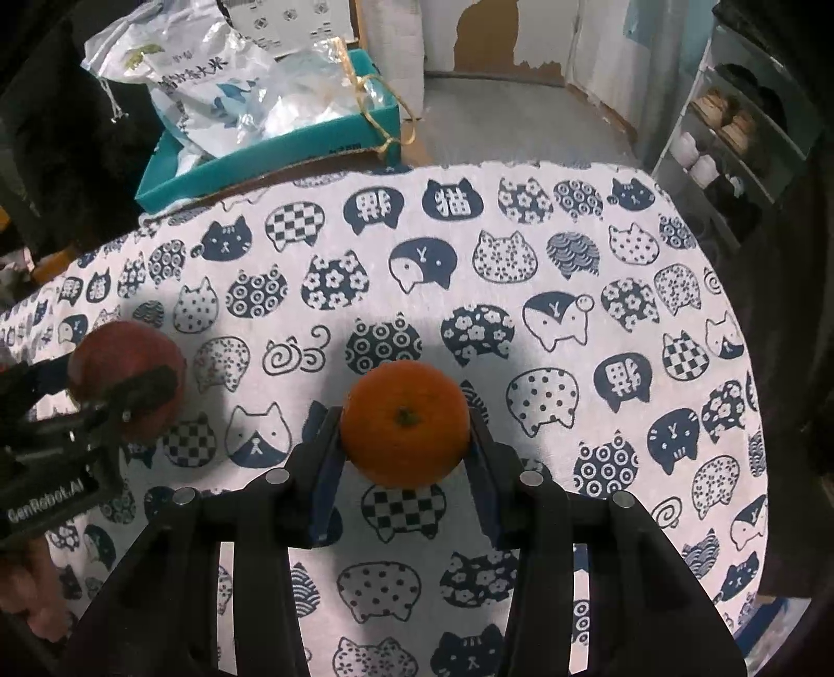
Q: Which is the closer of the two, the orange seen at (404, 426) or the teal basket?
A: The orange
Q: The orange seen at (404, 426) less wide than 2.5 inches?
A: Yes
